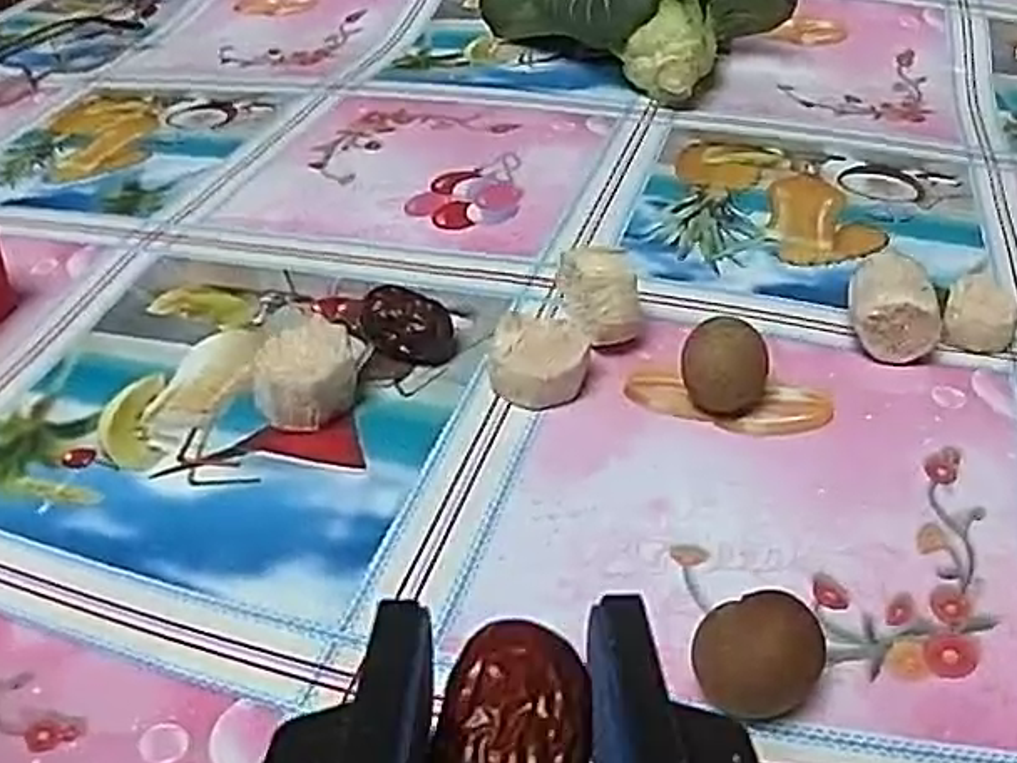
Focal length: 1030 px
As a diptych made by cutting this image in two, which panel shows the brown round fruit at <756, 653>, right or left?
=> right
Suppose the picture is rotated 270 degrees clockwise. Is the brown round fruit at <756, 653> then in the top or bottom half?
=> top
